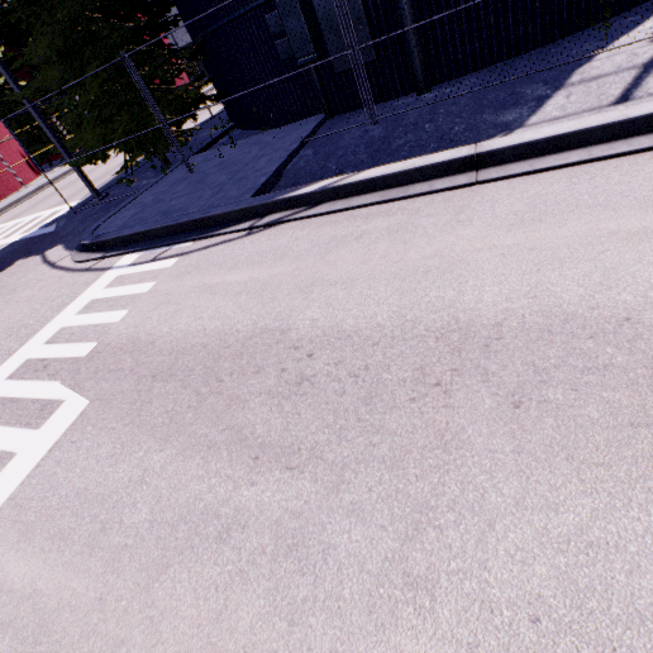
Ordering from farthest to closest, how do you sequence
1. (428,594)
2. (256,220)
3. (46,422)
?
(256,220), (46,422), (428,594)

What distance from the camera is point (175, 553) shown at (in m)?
2.90

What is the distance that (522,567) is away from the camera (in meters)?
2.12

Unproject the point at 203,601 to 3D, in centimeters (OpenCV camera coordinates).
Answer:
(-76, 168, 259)

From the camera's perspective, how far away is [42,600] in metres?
3.02

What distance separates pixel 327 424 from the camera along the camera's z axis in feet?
10.6

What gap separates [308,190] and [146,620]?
5.70m

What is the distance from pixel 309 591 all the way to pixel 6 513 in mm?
3183

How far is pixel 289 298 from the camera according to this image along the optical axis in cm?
485

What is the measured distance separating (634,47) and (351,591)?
9080 millimetres

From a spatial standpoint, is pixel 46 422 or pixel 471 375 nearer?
pixel 471 375

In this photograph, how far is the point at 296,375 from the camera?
3.79m

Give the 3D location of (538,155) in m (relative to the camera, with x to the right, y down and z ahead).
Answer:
(2.74, -2.23, 5.10)

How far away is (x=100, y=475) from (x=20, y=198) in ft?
84.1

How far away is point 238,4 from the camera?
995 centimetres

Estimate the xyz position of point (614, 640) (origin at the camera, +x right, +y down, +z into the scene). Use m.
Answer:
(1.25, 1.35, 1.82)

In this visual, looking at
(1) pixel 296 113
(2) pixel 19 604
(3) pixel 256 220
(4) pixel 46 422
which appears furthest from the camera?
(1) pixel 296 113

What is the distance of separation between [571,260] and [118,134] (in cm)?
1225

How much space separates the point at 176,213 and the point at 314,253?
445cm

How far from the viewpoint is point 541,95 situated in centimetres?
679

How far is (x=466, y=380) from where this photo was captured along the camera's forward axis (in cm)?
307

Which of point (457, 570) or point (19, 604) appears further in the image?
point (19, 604)

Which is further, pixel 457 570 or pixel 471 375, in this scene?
pixel 471 375
